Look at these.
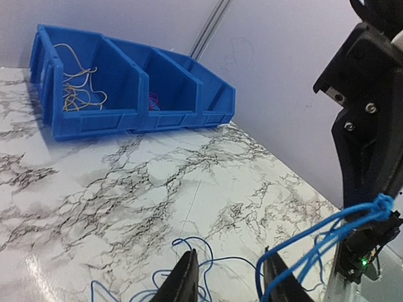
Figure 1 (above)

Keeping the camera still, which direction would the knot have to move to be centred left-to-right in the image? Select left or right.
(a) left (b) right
a

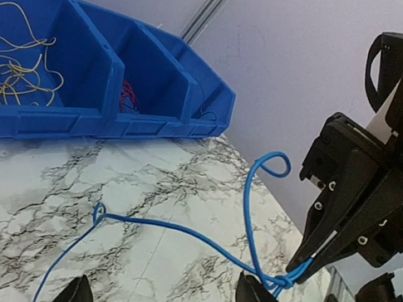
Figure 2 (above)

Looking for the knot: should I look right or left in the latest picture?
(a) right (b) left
b

